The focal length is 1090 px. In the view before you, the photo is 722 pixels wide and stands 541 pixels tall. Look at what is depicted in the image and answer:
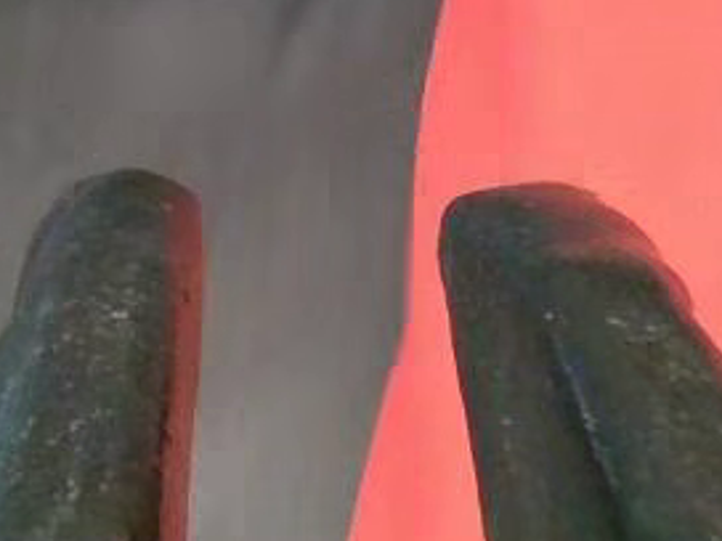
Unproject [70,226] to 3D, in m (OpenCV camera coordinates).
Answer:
(-0.022, -0.003, 0.081)

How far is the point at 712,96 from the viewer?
0.326 m

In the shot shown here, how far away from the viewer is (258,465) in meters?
0.432

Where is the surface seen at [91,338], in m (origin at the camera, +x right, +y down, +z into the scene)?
(-0.017, 0.004, 0.068)

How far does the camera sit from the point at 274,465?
1.407 feet

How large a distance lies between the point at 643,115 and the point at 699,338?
27.2 cm

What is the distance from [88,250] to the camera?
76mm

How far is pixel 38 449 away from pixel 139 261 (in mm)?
19

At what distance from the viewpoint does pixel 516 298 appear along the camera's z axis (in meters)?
0.078

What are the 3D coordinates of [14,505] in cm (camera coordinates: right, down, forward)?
(-1.9, 1.3, 5.8)

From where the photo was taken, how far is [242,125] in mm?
574

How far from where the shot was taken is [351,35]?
58.8 cm

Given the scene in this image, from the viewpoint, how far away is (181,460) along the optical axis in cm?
7.1

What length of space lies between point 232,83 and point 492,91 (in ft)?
0.879

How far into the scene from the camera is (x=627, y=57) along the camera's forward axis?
343 mm
